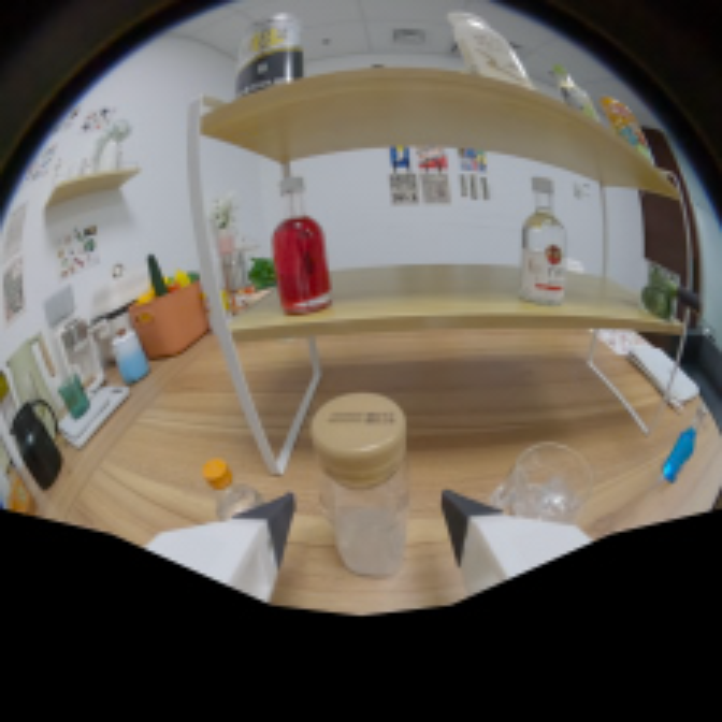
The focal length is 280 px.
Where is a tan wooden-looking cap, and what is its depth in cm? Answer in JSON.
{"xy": [359, 439], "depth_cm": 10.1}
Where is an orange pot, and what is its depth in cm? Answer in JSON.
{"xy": [169, 323], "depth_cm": 53.9}
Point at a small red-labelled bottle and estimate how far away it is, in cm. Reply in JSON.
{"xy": [298, 243], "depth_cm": 17.2}
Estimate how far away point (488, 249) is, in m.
1.774
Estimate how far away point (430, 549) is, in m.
0.180
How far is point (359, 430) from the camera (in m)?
0.106
